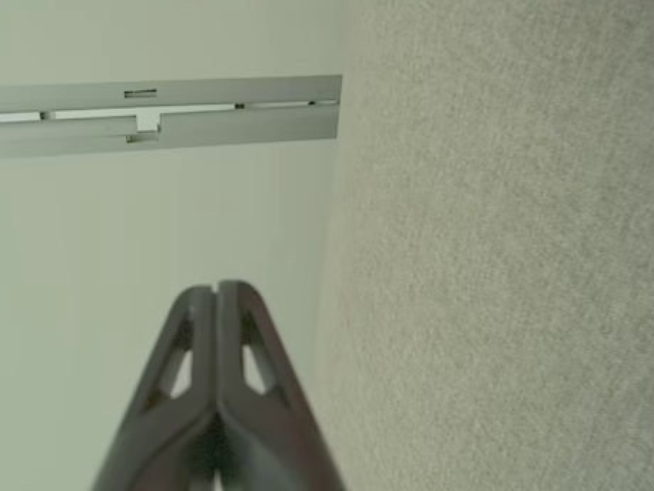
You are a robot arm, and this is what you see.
estimated depth of the surface at column 372, row 381 ... 34 cm
line length the surface at column 440, row 248 to the surface at column 465, row 118 ... 5 cm
the surface at column 587, row 455 camera distance ... 20 cm
depth reading for the surface at column 465, row 118 ... 25 cm
depth at the surface at column 515, row 249 ... 23 cm
the surface at column 440, row 248 depth estimate ... 27 cm
the surface at column 422, row 370 depth from viewpoint ... 29 cm
